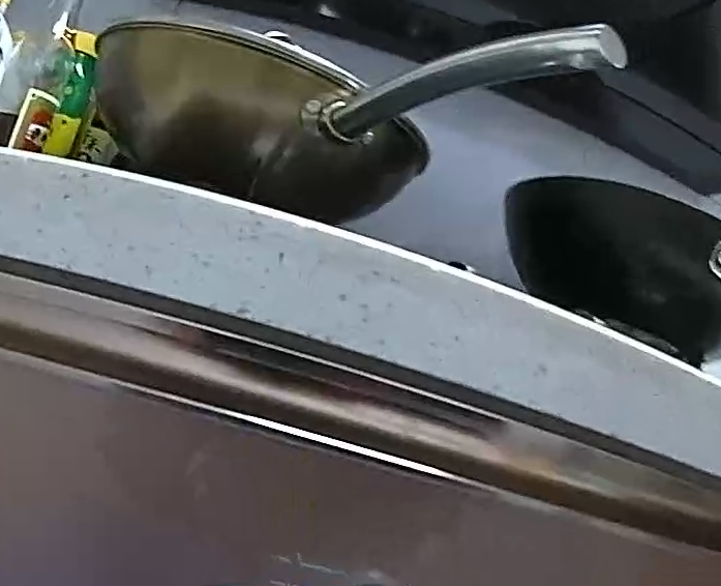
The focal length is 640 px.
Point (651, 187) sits 89.9 cm from the camera.
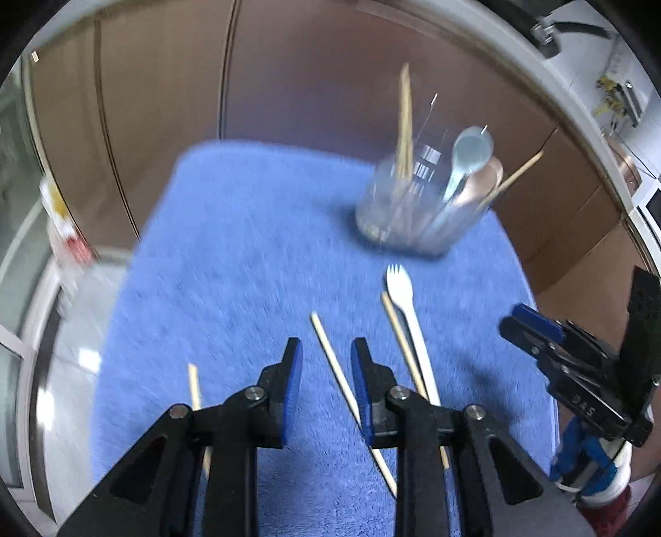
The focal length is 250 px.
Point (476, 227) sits 38.8 cm from the camera.
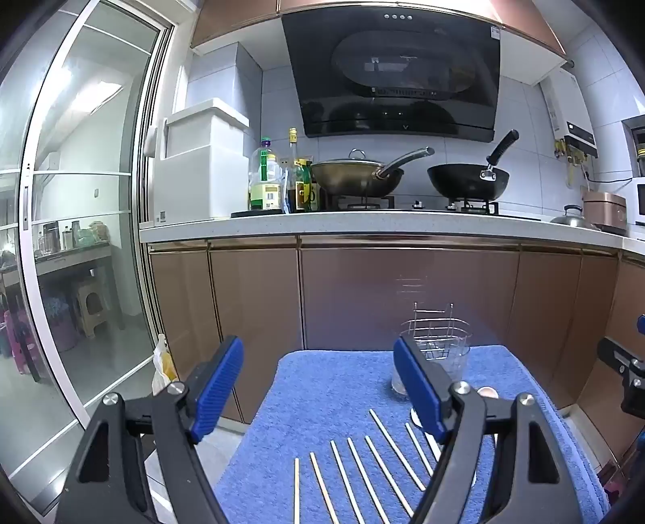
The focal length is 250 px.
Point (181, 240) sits 62.8 cm from the camera.
